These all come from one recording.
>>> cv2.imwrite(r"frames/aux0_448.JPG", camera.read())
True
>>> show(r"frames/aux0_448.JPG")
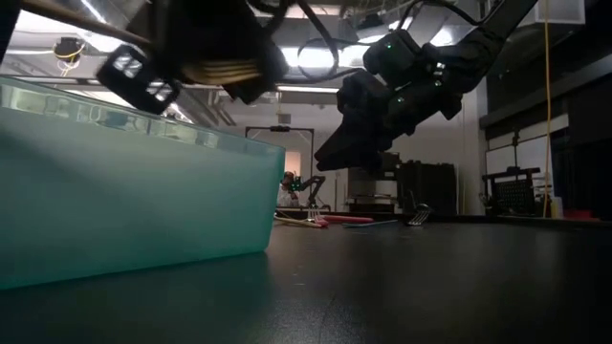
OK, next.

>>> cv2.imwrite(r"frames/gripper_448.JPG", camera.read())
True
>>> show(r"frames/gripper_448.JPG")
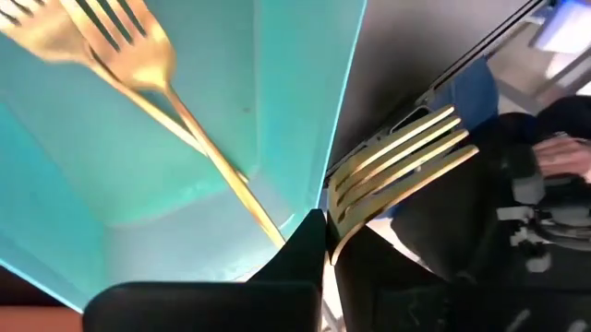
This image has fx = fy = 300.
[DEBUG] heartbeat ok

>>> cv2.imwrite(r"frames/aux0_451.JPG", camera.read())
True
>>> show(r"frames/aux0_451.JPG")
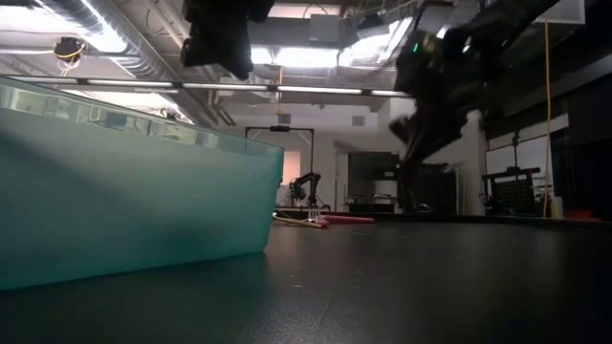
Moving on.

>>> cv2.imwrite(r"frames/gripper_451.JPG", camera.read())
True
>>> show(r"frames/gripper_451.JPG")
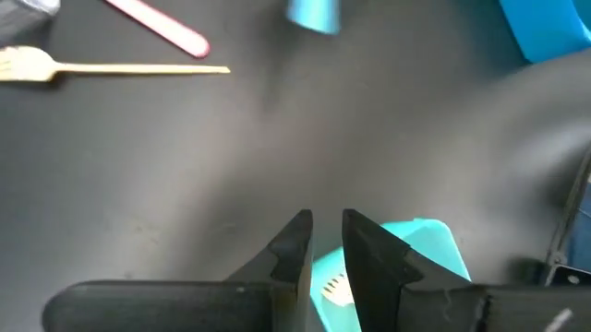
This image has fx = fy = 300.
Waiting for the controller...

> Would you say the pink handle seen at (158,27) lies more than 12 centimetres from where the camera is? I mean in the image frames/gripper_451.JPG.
yes
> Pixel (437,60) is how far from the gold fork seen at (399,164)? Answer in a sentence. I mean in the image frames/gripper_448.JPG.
The direct distance between the gold fork seen at (399,164) and pixel (437,60) works out to 22.2 centimetres.
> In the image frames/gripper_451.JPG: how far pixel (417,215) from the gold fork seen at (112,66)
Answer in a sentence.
The distance of pixel (417,215) from the gold fork seen at (112,66) is about 32.3 centimetres.
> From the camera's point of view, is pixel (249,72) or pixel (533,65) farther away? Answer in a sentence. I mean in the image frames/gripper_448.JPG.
Out of pixel (533,65) and pixel (249,72), the one further from the camera is pixel (533,65).
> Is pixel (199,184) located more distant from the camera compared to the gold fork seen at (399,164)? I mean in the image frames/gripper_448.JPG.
yes
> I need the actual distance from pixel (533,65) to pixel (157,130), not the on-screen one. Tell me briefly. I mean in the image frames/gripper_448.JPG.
Pixel (533,65) and pixel (157,130) sit about 209.5 centimetres from each other.
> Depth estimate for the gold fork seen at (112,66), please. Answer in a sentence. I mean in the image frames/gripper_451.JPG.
The camera is separated from the gold fork seen at (112,66) by 25.3 centimetres.
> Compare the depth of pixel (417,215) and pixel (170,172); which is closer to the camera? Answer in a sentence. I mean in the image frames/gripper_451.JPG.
Between pixel (417,215) and pixel (170,172), the one more in the foreground is pixel (170,172).
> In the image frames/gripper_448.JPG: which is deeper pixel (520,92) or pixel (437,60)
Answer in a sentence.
Seen from the camera, of pixel (520,92) and pixel (437,60) the further one is pixel (520,92).
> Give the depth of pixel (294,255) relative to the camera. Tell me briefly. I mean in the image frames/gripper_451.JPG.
From the lens, pixel (294,255) is about 6.9 centimetres away.
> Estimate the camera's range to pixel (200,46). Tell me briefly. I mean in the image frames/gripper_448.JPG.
Looking through the camera, pixel (200,46) is about 14.0 centimetres away.
